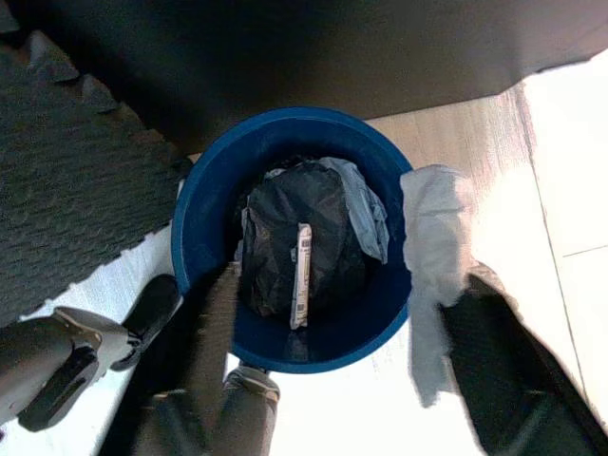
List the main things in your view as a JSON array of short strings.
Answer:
["blue bin", "black plastic bag", "thin white packet", "greyish cloth-like material", "white material", "dark textured mat", "pale floor", "dark surface"]
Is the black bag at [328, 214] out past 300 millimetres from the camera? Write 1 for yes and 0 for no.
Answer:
1
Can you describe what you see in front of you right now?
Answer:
I'm looking down into a round blue bin that holds a bunched-up black plastic bag, some greyish cloth-like material and a thin white stick-shaped packet. A piece of white material hangs by the bin's right side, near my blurry gripper. The bin stands on a pale floor, with a dark textured mat to the left and a dark surface behind it.
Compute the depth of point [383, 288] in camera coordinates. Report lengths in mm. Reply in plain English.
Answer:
The camera is separated from point [383, 288] by 540 millimetres.
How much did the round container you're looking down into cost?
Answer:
I can't tell its price from here.
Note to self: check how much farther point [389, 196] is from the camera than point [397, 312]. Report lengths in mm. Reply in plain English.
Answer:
The depth of point [389, 196] minus the depth of point [397, 312] comes out to 78 millimetres.
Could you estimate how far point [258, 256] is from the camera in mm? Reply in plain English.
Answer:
In this image, the depth of point [258, 256] is roughly 561 millimetres.
